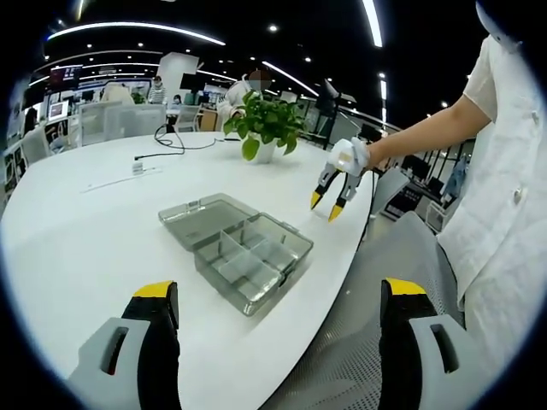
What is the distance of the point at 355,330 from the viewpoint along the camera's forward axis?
7.11 inches

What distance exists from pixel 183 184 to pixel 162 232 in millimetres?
209

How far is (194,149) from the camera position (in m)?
0.742

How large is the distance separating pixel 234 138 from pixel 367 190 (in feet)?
2.962

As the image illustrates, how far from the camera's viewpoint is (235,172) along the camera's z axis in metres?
0.615

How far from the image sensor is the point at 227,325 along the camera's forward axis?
17.9 cm

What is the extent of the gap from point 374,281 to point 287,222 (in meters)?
0.240

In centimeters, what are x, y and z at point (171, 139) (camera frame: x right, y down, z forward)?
(-59.2, -36.2, 83.4)

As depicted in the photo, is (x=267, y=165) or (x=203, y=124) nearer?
(x=267, y=165)

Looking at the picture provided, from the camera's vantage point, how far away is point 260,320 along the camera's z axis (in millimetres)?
198

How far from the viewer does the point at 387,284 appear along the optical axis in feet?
0.306

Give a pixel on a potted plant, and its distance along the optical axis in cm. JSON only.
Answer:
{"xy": [264, 125], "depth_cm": 67.0}

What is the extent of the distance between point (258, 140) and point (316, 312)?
64.5 centimetres

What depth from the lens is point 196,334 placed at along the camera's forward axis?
0.155 m

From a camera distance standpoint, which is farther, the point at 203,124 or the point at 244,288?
the point at 203,124

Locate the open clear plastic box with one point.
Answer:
[247, 255]

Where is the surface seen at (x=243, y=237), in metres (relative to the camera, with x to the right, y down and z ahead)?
(-0.062, 0.059, 0.319)

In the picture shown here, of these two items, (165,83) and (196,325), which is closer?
(196,325)

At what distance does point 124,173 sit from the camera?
1.315 feet
